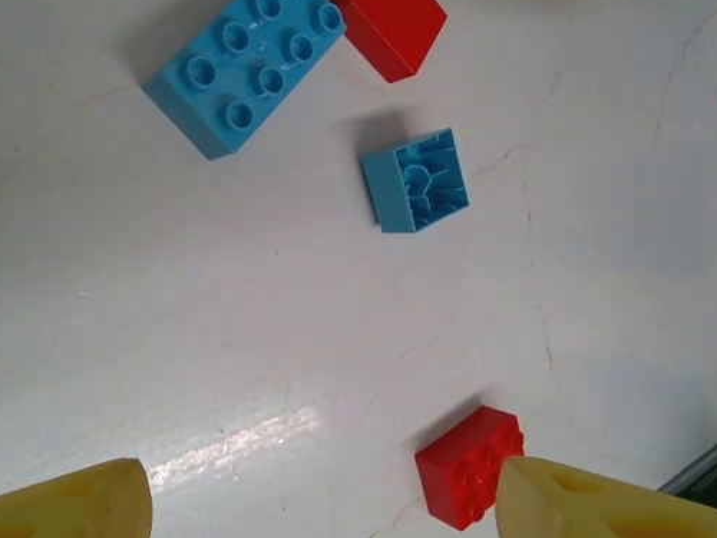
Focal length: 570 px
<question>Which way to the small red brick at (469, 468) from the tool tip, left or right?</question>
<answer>right</answer>
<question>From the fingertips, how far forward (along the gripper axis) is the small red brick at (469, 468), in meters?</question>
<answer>0.111</answer>
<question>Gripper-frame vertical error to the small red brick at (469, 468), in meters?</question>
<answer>0.104 down</answer>
